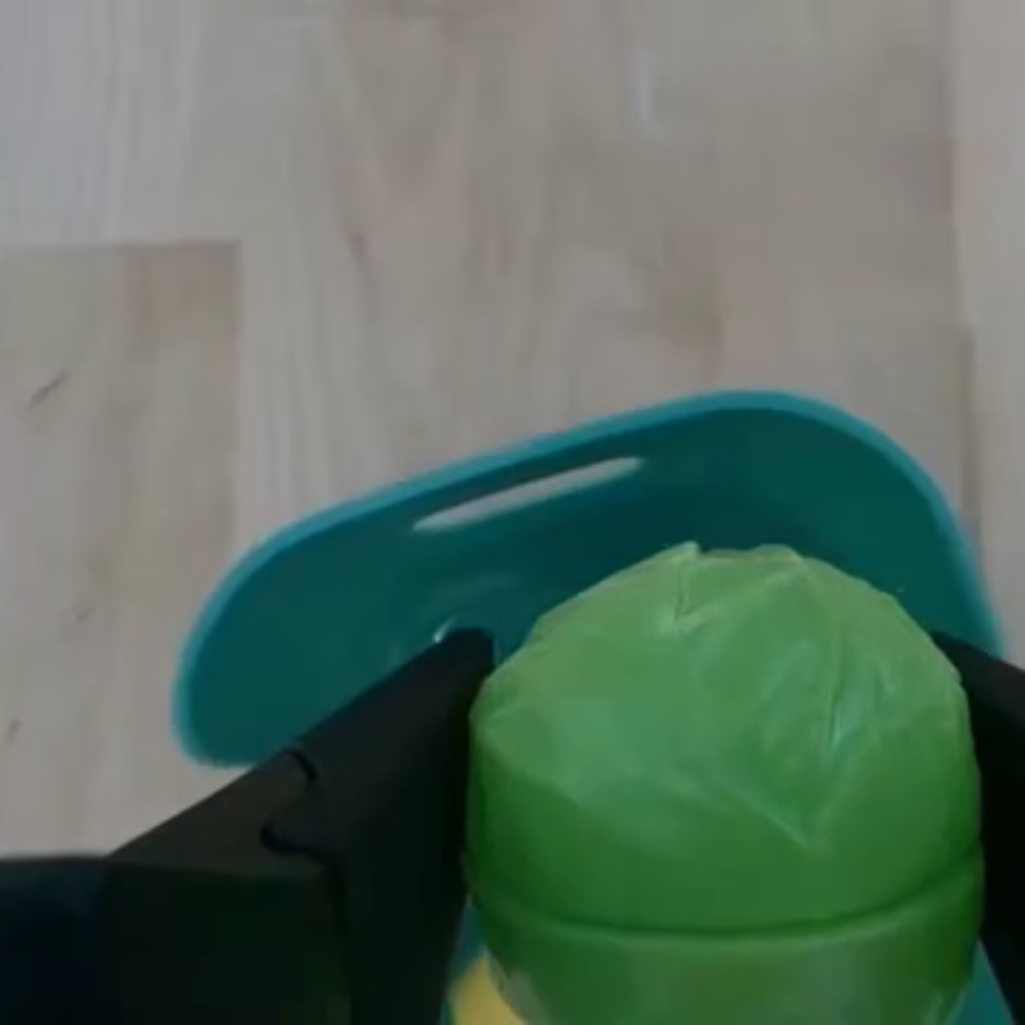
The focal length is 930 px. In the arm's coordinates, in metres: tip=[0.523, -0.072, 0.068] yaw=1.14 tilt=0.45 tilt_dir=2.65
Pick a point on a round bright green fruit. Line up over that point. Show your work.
Round bright green fruit: pixel (716, 744)
Going straight down, the gripper lands at: (716, 682)
Gap right in the image ≈ -0.005 m
Gap up in the image ≈ -0.002 m
Image right, in the arm's axes = (cos(yaw), sin(yaw)) = (cos(1.14), sin(1.14)) = (0.418, 0.909)
Image up, in the arm's axes = (-sin(yaw), cos(yaw)) = (-0.909, 0.418)
Move = gap right × image right + gap up × image up = -0.005 × (0.418, 0.909) + (-0.002) × (-0.909, 0.418) = (0.000, -0.005) m
Goal = tip + move = (0.523, -0.072) + (0.000, -0.005) = (0.523, -0.077) m
Distance to move = √(0.000² + (-0.005)²) = 0.005 m
Lined up already (within 0.02 m)? 0.005 < 0.02, so yes
